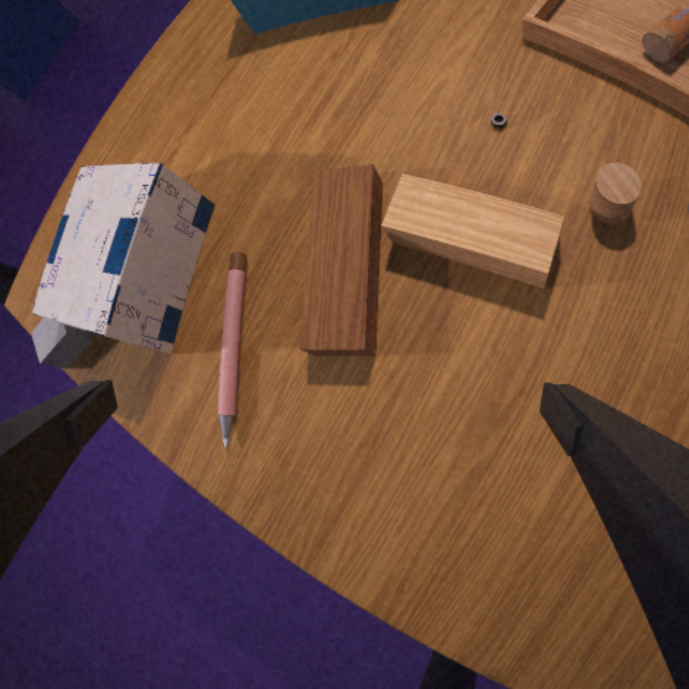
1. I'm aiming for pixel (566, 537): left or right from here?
Right
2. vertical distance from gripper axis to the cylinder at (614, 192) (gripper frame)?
Up: 0.041 m
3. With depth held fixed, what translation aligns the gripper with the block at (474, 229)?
Right: 0.071 m / up: 0.014 m
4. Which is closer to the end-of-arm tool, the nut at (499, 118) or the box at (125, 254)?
The box
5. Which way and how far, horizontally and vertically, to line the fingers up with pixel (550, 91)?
Right: 0.141 m / up: 0.109 m
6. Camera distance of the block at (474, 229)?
0.268 m
